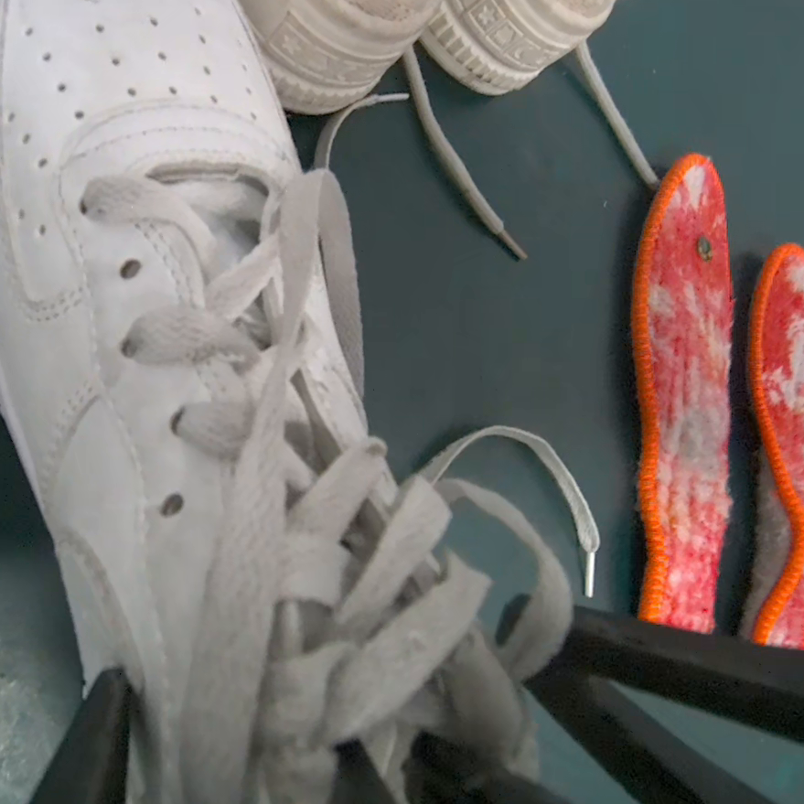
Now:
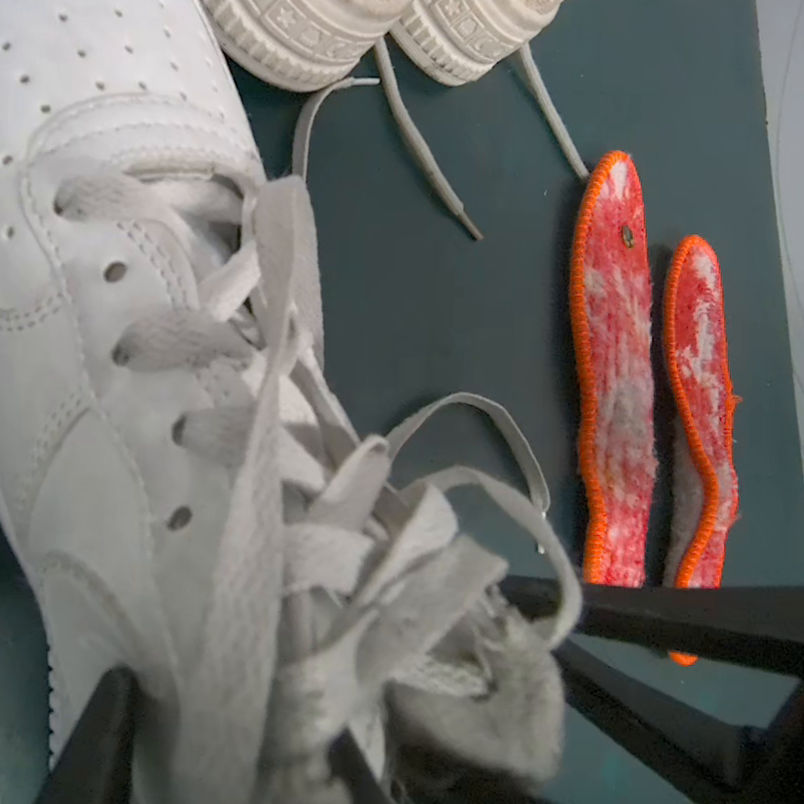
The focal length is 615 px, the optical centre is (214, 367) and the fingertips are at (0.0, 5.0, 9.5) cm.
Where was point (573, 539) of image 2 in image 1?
[627, 583]
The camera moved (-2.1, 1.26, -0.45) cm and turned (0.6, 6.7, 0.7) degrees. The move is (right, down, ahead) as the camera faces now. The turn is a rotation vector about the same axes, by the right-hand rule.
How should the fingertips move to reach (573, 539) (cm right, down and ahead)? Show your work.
Match in image 1: (627, 583)
Lens distortion: small
With the camera's turn undone = (627, 583) rotated by (-0.6, -6.7, -0.7) degrees = (533, 571)
Shift in x = 533 - 573 = -40 px
Pixels from centre = 533 - 214 = 319 px
Depth = (focal length × move right - pixels from centre × move ahead) / shift = (615 × (-2.1) - 319 × (-0.45)) / (-40) = (-1291.5 - (-143.55)) / (-40) = -1147.95 / (-40) = 28.7 cm
Right of the camera ≈ 16.7 cm
Down from the camera ≈ 7.5 cm
From the fingertips = (right, down, depth) - fingertips = (16.7, 7.5, 28.7) - (0.0, 5.0, 9.5) = (16.7, 2.5, 19.2) cm
If I closed now, would that point be between the fingertips? no
